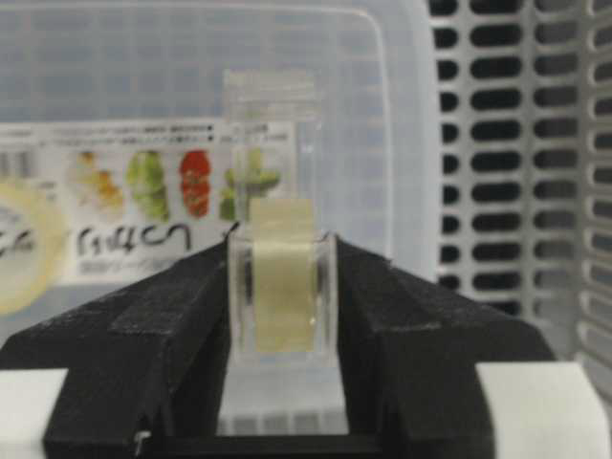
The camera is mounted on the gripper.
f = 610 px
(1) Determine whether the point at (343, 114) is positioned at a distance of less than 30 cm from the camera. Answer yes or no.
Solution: Yes.
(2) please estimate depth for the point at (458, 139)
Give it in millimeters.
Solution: The point at (458, 139) sits about 280 mm away.
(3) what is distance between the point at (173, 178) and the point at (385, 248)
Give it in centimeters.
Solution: About 7.4 cm.
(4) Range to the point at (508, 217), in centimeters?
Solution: About 29.3 cm.
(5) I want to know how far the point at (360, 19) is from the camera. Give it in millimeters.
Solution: Estimated at 193 mm.
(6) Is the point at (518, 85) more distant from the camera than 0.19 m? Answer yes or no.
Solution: Yes.
